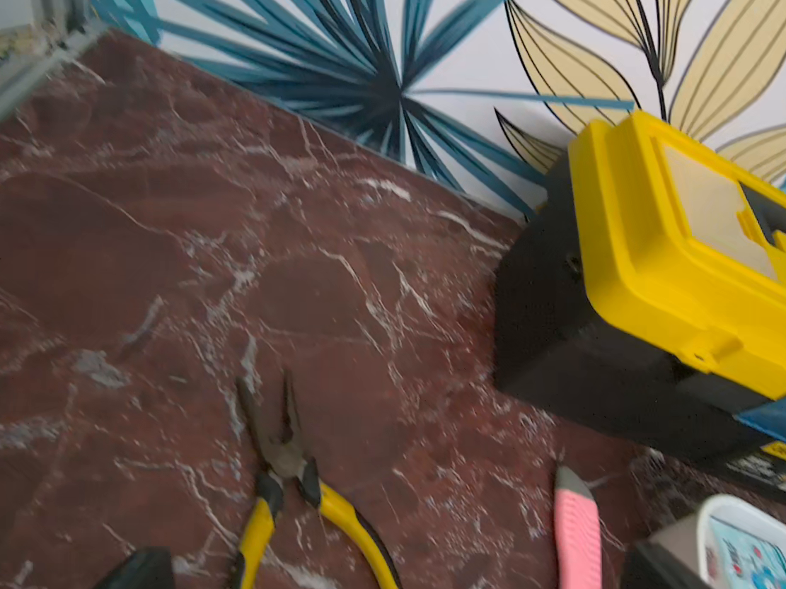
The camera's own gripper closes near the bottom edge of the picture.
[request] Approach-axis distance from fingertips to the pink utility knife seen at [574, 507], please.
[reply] 7.1 in
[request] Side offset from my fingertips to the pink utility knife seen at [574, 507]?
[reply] right by 5.1 in
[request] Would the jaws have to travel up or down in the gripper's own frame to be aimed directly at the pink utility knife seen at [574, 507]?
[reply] down
